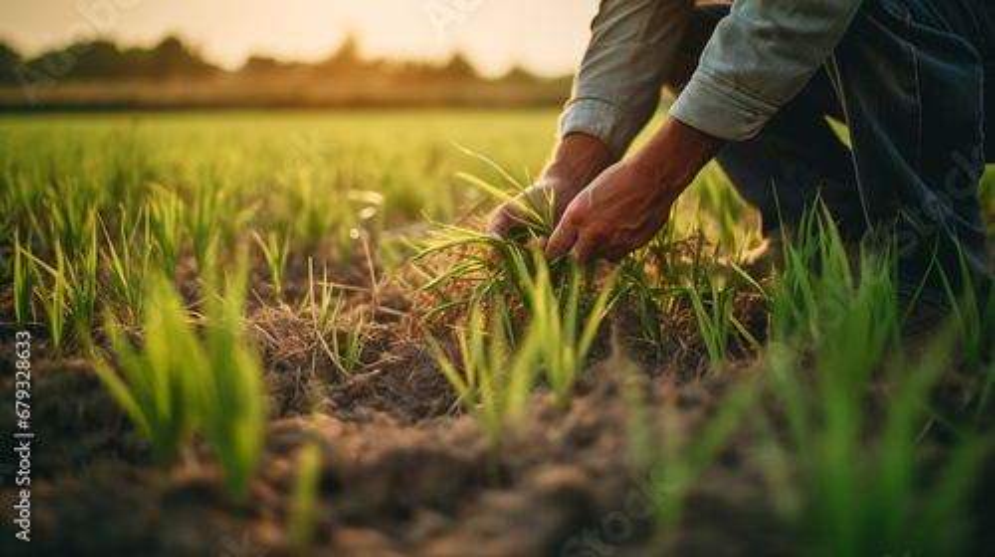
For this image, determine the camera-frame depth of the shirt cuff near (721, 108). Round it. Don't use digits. Seventy-five centimetres.
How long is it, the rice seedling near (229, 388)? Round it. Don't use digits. Seventeen centimetres.
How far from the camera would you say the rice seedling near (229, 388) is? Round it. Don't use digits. Forty-eight centimetres.
